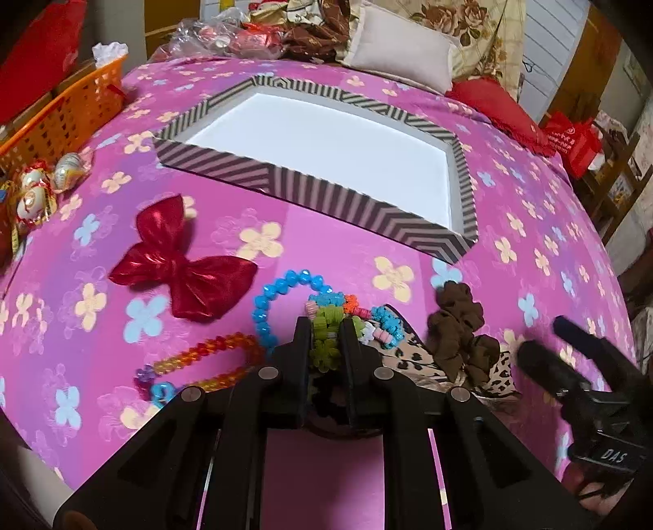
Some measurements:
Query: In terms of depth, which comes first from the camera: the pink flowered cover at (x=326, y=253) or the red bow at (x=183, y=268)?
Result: The red bow.
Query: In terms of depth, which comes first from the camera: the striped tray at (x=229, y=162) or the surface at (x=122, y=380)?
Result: The surface at (x=122, y=380).
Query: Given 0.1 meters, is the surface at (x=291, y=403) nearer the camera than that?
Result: Yes.
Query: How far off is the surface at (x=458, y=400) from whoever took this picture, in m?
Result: 0.062 meters.
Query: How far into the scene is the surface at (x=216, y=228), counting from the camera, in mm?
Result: 192 millimeters.
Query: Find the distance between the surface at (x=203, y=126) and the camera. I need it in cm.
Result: 26.0 centimeters.
